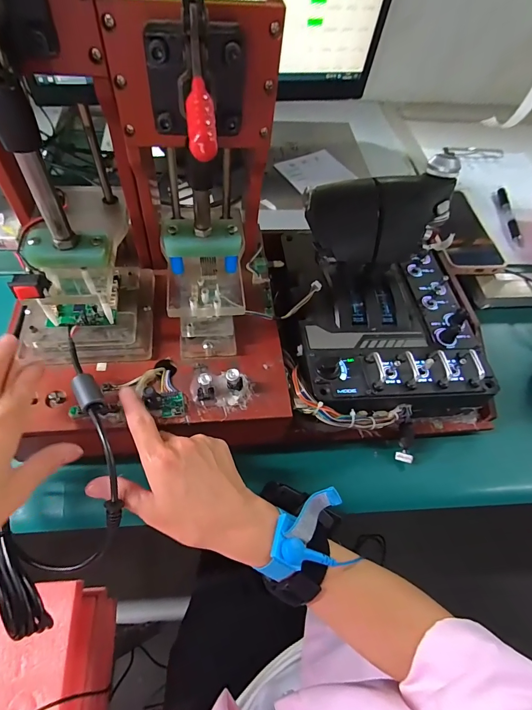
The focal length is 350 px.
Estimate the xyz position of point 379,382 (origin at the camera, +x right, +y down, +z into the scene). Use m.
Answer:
(0.100, 0.026, 0.324)

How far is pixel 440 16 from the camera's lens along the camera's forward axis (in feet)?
2.218

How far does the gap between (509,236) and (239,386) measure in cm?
51.8

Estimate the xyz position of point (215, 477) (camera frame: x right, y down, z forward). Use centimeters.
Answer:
(-3.6, 8.7, 24.1)

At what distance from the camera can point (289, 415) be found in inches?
11.67

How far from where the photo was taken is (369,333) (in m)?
0.366

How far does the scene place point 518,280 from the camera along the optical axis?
513 millimetres

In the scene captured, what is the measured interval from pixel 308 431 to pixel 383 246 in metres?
0.200

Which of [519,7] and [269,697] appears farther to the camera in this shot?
[519,7]

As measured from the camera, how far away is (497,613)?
1.144m

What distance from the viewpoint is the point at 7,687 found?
0.310m

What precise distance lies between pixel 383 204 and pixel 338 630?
0.374 metres

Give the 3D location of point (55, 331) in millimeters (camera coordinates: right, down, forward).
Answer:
(-179, -19, 288)

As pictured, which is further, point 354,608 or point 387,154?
point 387,154

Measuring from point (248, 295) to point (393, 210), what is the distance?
0.161 m

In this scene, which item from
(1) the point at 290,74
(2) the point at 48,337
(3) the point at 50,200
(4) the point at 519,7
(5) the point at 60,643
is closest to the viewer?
(3) the point at 50,200

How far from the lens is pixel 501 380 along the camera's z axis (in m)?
0.460

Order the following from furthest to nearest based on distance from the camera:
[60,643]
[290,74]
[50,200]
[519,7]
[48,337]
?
[519,7]
[290,74]
[60,643]
[48,337]
[50,200]

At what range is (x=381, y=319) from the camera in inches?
14.81

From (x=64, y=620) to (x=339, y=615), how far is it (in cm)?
30.0

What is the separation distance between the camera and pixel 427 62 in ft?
2.397

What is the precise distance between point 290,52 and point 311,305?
16.34 inches

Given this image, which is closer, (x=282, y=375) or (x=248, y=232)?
(x=282, y=375)
